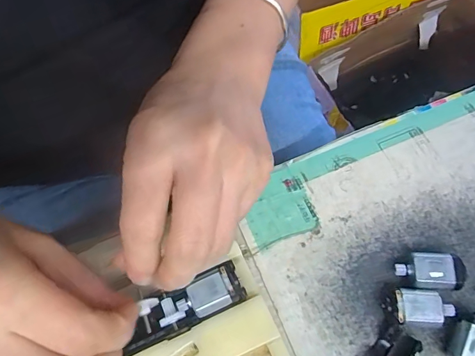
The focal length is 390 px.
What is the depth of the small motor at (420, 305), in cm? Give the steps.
Opposite edges: (393, 305), (456, 311)
Actual span ≈ 3.3 cm
Span in pixels = √((456 - 393)² + (311 - 305)²) = 63 px
Distance from the camera = focal length × actual span / span in pixels = 390 × 3.3 / 63 = 20.4 cm
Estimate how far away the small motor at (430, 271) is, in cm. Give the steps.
Opposite edges: (394, 269), (466, 272)
Actual span ≈ 3.9 cm
Span in pixels = √((466 - 394)² + (272 - 269)²) = 72 px
Distance from the camera = focal length × actual span / span in pixels = 390 × 3.9 / 72 = 21.1 cm
